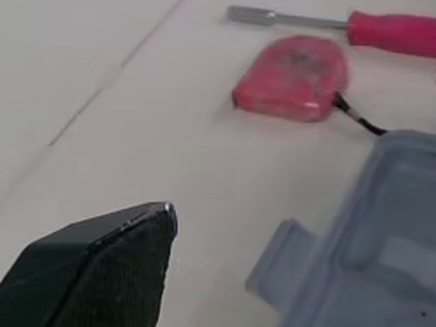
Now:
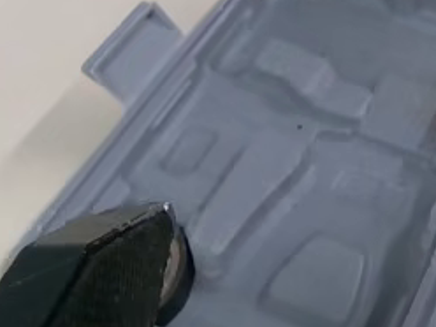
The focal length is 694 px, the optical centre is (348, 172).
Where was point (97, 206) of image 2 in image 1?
out of view
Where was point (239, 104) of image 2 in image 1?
[370, 296]
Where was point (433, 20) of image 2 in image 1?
out of view
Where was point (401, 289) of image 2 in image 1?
out of view
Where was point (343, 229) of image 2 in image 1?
out of view
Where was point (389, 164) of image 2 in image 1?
out of view
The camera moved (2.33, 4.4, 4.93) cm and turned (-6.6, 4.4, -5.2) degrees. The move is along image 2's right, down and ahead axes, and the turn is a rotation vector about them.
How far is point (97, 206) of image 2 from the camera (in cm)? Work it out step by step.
Match in image 1: out of view, so can't triangulate
Estimated depth ≈ 22.7 cm
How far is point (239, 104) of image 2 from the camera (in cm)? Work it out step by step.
Match in image 1: (370, 296)
Lens distortion: small
Without the rotation = (370, 296) rotated by (6.6, -4.4, 5.2) degrees = (309, 214)
Shift in y = 214 − 104 = 110 px
Pixels from centre = 214 − 172 = 42 px
Depth = (focal length × move down − pixels from centre × move ahead) / shift = (694 × 4.4 − 42 × 4.93) / 110 = (3053.6 − 207.06) / 110 = 2846.54 / 110 = 25.9 cm
